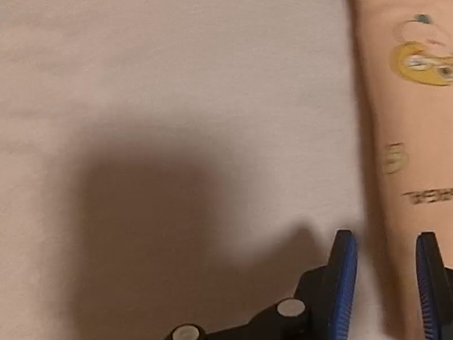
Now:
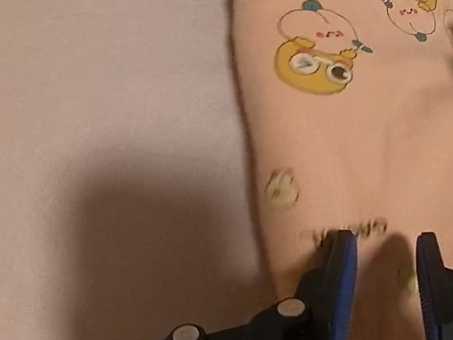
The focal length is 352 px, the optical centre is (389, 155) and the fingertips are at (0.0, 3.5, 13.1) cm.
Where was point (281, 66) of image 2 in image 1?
[398, 62]
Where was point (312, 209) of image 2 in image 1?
[417, 177]
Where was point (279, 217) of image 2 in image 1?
[392, 181]
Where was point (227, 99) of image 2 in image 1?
[351, 81]
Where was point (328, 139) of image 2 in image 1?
[432, 127]
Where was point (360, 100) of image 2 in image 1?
out of view
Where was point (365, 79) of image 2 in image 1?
out of view
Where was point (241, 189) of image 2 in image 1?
[358, 157]
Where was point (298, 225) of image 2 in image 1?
[405, 188]
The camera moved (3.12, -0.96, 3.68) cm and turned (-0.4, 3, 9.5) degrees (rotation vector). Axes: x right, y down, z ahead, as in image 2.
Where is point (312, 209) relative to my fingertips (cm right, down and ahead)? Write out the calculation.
In image 1: (417, 177)
Lens distortion: small
Without the rotation = (417, 177) rotated by (0.4, -3, -9.5) degrees = (402, 171)
Shift in x = 402 - 312 = 90 px
Pixels from centre = 402 - 389 = 13 px
Depth = (focal length × move right - pixels from centre × move ahead) / shift = (352 × 3.12 - 13 × 3.68) / 90 = (1098.24 - 47.84) / 90 = 1050.4 / 90 = 11.7 cm
Right of the camera = (x - centre x) × depth / focal length = (312 - 389) × 11.7 / 352 = -2.6 cm
Down from the camera = (y - centre y) × depth / focal length = (209 - 155) × 11.7 / 352 = 1.8 cm
From the fingertips = (right, down, depth) - fingertips = (-2.6, 1.8, 11.7) - (0.0, 3.5, 13.1) = (-2.6, -1.7, -1.4) cm
If I closed now, would that point be between the fingertips? no
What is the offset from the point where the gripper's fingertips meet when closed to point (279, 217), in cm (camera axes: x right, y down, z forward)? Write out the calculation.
In image 1: (392, 181)
Lens distortion: small
Without the rotation = (392, 181) rotated by (0.4, -3, -9.5) degrees = (378, 179)
Shift in x = 378 - 279 = 99 px
Pixels from centre = 378 - 389 = -11 px
Depth = (focal length × move right - pixels from centre × move ahead) / shift = (352 × 3.12 - (-11) × 3.68) / 99 = (1098.24 - (-40.48)) / 99 = 1138.72 / 99 = 11.5 cm
Right of the camera ≈ -3.8 cm
Down from the camera ≈ 2.1 cm
From the fingertips = (right, down, depth) - fingertips = (-3.8, 2.1, 11.5) - (0.0, 3.5, 13.1) = (-3.8, -1.4, -1.6) cm
If I closed now, would that point be between the fingertips? maybe
